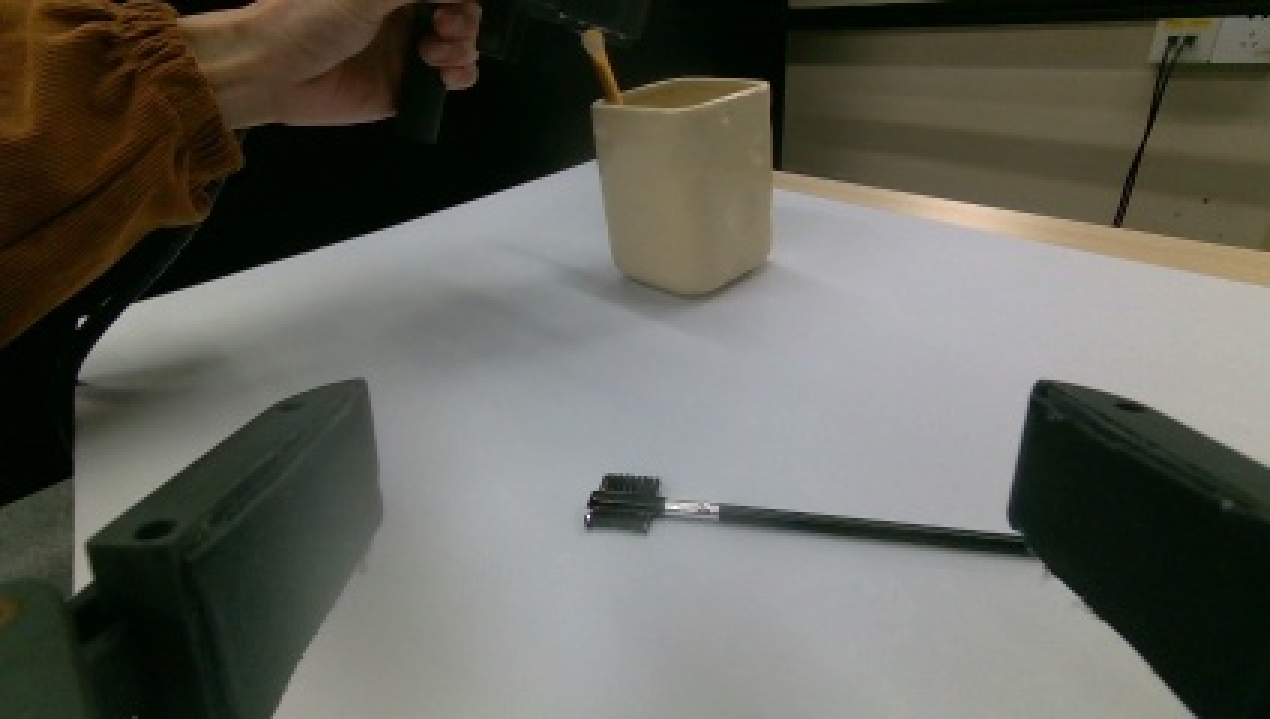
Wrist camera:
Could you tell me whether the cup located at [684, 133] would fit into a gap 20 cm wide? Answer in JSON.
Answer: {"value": true}
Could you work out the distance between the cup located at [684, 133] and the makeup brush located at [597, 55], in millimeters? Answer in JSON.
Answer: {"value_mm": 87}
